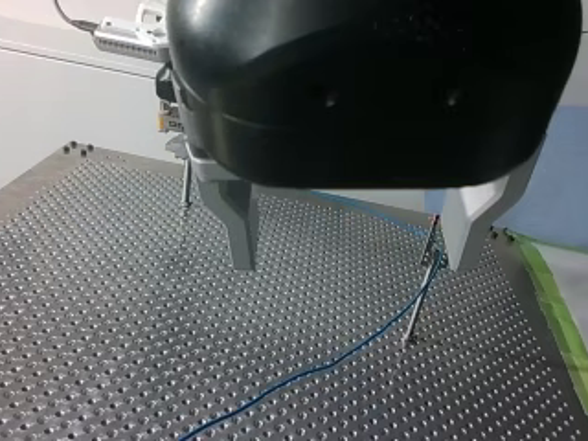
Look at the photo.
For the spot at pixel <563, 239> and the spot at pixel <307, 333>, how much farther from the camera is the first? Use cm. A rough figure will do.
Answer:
The spot at pixel <563, 239> sits deeper in the scene than the spot at pixel <307, 333>, by 49 centimeters.
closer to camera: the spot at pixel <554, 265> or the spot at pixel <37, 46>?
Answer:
Between the spot at pixel <554, 265> and the spot at pixel <37, 46>, the one more in the foreground is the spot at pixel <554, 265>.
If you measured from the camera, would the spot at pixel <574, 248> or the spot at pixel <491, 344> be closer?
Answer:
Of the two, the spot at pixel <574, 248> and the spot at pixel <491, 344>, the one nearest the camera is the spot at pixel <491, 344>.
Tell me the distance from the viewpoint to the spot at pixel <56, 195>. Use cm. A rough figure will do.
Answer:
The camera is separated from the spot at pixel <56, 195> by 84 centimeters.
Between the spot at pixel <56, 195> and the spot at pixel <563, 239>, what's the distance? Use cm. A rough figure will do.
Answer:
The direct distance between the spot at pixel <56, 195> and the spot at pixel <563, 239> works out to 95 centimeters.
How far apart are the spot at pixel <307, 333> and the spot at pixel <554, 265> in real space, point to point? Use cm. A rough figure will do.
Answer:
From the spot at pixel <307, 333> to the spot at pixel <554, 265> it is 51 centimeters.
